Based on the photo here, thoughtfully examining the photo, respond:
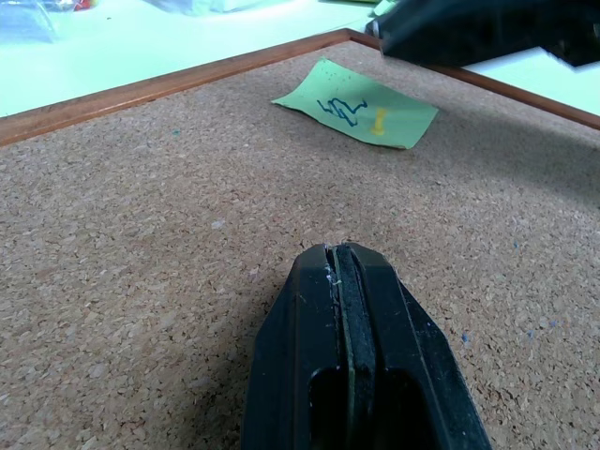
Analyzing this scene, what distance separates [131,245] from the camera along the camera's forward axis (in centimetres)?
11.5

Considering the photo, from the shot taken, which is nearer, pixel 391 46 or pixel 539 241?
pixel 539 241

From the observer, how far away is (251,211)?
133mm

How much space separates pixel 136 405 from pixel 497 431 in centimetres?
8.5

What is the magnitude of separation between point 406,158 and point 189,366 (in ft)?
0.431

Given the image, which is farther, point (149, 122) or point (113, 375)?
point (149, 122)

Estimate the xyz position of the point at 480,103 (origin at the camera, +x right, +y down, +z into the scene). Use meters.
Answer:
(0.117, -0.080, 0.234)

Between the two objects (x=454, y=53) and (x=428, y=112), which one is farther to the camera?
(x=428, y=112)

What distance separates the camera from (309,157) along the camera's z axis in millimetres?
164

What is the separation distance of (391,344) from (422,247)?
7.5 cm

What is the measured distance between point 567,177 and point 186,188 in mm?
179

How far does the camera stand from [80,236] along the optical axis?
4.52 inches

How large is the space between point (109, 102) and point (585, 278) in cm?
21.3

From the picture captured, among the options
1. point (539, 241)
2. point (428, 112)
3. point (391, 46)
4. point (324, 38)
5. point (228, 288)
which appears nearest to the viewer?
point (228, 288)

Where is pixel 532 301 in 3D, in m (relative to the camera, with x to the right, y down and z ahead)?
(0.075, 0.024, 0.117)

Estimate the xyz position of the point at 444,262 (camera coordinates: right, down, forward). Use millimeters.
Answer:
(50, 12, 125)

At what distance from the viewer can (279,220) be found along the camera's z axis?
131mm

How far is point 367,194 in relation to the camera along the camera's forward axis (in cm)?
14.8

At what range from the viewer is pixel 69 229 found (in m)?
0.117

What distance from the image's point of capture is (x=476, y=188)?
16.1 cm

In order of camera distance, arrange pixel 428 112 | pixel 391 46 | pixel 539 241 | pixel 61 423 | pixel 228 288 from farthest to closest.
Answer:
pixel 428 112, pixel 391 46, pixel 539 241, pixel 228 288, pixel 61 423

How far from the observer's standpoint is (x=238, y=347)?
9.5 cm

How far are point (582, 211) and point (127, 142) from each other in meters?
0.200
